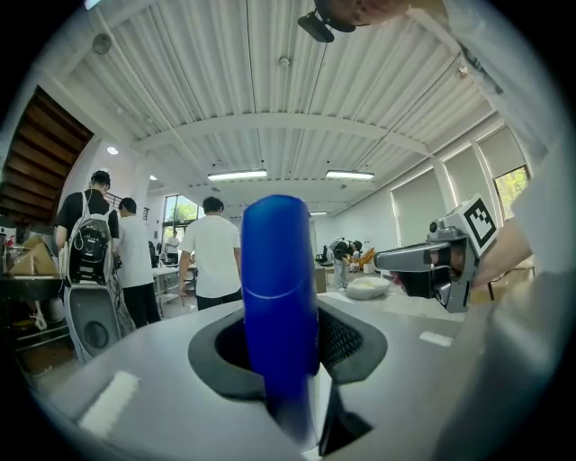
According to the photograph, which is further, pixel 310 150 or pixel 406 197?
pixel 406 197

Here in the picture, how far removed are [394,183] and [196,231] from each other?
4743 mm

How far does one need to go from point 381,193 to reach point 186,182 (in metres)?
5.737

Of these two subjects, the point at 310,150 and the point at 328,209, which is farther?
the point at 328,209

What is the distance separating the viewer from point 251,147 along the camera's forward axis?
2152 mm

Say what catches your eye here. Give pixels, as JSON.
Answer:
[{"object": "bottle", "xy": [280, 288]}]

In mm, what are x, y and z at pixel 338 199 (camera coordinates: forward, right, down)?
(5059, 1960, -1194)

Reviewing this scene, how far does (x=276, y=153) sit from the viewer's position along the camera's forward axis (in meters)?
2.401

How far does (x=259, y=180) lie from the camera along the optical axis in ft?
10.985

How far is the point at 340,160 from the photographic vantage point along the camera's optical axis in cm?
271.3

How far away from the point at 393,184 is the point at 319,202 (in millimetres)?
2616

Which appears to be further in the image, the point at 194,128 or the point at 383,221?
the point at 383,221

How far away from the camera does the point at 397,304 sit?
5.884ft

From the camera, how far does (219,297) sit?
103.5cm

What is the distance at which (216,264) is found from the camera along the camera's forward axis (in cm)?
106.1

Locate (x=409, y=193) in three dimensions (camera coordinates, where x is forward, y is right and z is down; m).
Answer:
(2.898, 3.286, -1.000)

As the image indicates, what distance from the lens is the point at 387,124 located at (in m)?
1.606

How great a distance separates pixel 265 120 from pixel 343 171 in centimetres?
184.4
